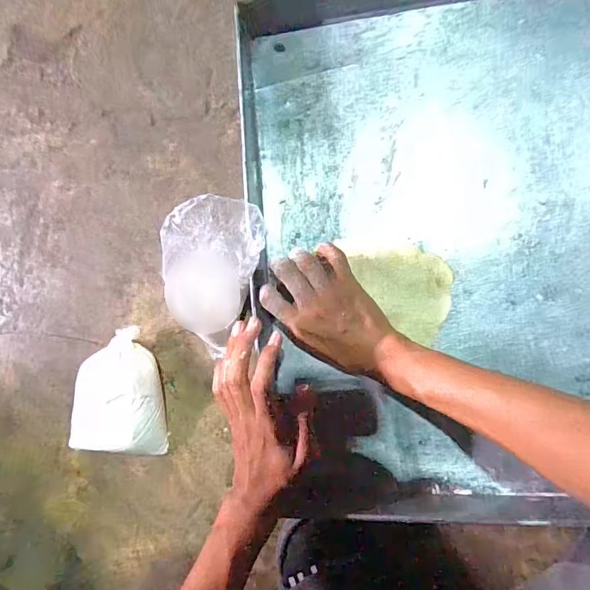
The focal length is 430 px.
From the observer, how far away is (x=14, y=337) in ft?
1.667

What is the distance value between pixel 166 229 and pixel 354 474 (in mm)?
321

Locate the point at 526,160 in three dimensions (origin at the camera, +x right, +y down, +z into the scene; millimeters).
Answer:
(228, -133, 422)

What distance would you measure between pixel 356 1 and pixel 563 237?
314mm

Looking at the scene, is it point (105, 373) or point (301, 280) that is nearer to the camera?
point (301, 280)

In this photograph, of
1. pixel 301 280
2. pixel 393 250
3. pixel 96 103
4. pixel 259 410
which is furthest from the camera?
pixel 96 103

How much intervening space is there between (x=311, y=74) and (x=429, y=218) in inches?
7.63

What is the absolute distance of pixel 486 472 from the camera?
0.432 meters

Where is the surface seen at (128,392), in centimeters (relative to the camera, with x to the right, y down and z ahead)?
(-17.5, 10.3, 45.0)

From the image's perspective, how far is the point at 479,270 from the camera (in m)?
0.432

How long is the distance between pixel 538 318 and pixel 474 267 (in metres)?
0.079

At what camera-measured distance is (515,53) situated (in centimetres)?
42.0

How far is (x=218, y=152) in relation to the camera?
1.536ft

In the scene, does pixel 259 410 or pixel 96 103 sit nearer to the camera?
pixel 259 410

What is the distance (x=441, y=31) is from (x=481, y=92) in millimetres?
72

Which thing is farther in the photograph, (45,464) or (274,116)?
(45,464)

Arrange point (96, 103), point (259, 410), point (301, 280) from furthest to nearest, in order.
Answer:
point (96, 103), point (301, 280), point (259, 410)

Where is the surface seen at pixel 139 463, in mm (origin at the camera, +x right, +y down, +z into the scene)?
(-178, 193, 490)

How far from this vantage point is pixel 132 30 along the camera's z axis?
1.549 ft

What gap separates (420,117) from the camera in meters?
0.435

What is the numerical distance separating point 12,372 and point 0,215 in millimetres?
188

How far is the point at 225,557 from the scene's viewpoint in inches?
13.75

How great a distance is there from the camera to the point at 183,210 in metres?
0.283
